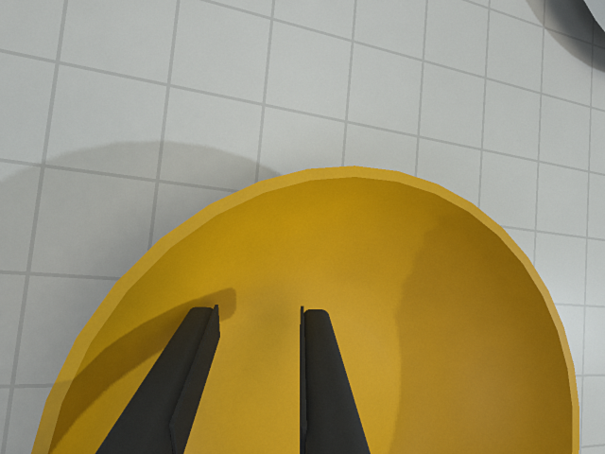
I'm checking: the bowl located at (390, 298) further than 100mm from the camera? Yes.
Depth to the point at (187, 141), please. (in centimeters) 12.6cm.
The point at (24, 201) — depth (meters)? 0.111m.
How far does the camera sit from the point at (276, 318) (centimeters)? 12.8cm.
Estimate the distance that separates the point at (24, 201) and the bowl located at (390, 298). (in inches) 4.9in.
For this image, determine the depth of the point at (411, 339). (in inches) 5.6in.
